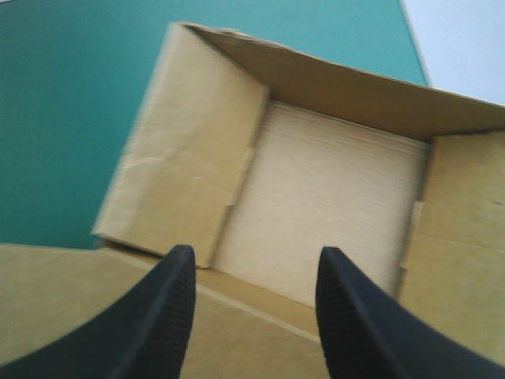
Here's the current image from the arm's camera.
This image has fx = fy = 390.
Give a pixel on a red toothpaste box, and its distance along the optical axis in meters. red toothpaste box not found
brown cardboard box visible? yes
